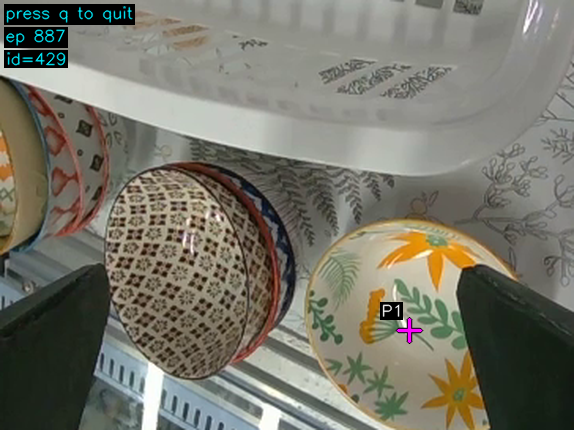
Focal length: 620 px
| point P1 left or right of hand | right |
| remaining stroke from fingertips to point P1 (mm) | 86 |
